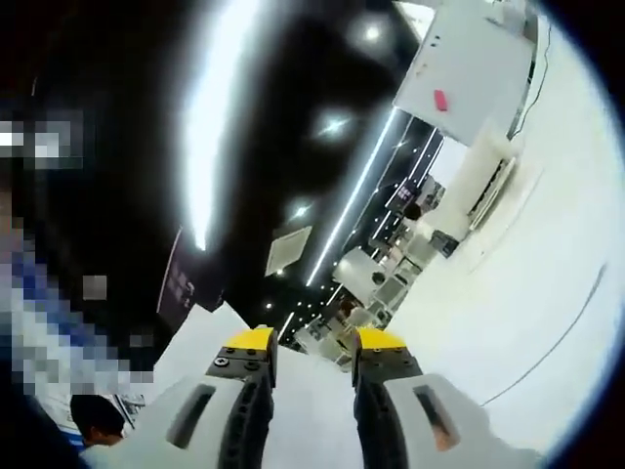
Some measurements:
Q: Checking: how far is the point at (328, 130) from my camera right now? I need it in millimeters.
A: It's roughly 2823 mm from the lens.
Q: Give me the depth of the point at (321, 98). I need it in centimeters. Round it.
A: About 232 cm from the camera.
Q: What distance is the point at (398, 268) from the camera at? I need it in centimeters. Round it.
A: Estimated at 326 cm.
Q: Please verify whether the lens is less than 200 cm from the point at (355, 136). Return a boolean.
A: False
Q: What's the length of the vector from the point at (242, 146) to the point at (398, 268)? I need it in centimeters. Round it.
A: roughly 299 cm
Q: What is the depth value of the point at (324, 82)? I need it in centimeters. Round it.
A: 215 cm, roughly.
